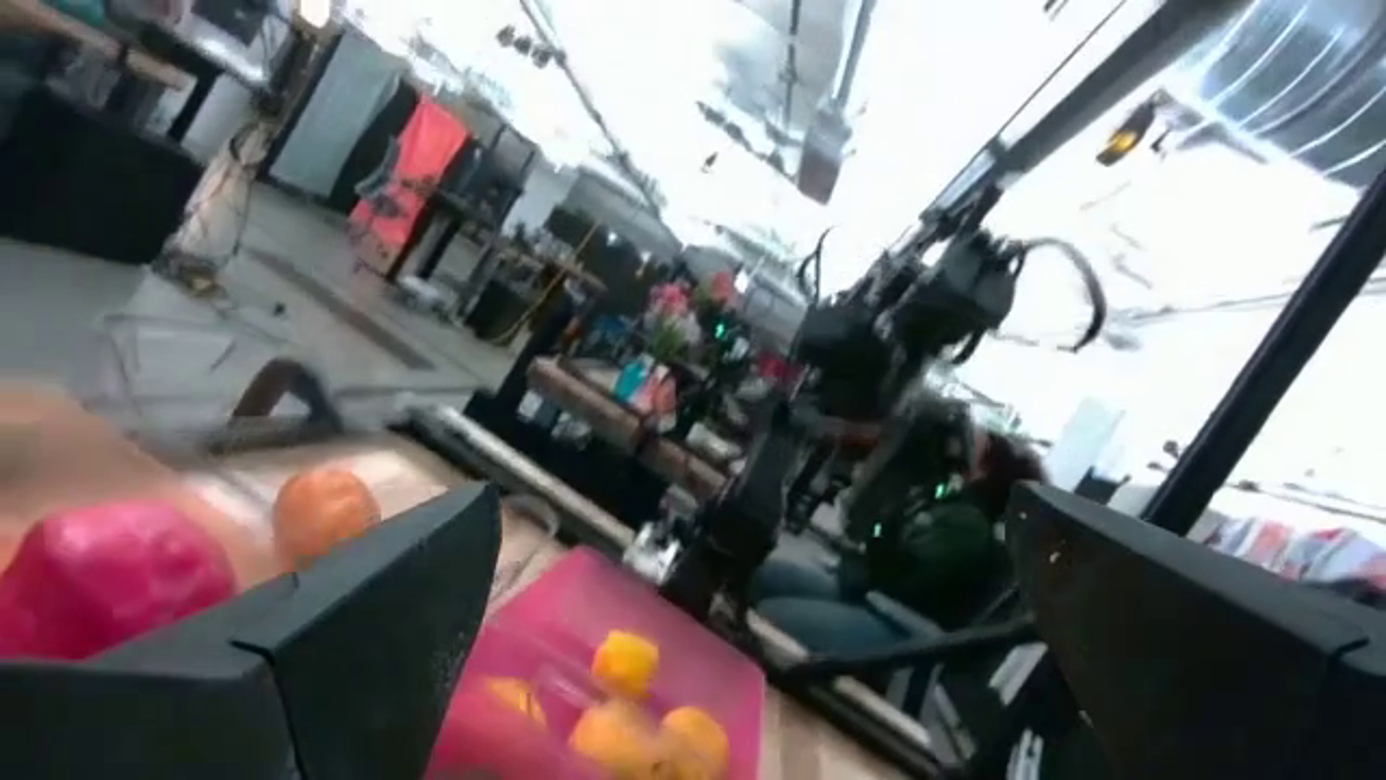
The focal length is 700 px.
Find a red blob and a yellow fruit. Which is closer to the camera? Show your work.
Red blob: at (118, 566), depth ≈ 27.3 cm
Yellow fruit: at (629, 653), depth ≈ 53.1 cm
Compare the depths: 27.3 < 53.1
Closer to the camera: red blob
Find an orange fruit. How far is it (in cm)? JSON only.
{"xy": [325, 505], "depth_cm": 43.6}
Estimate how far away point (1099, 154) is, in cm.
335.1
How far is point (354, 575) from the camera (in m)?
0.073
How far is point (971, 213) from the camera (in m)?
1.881
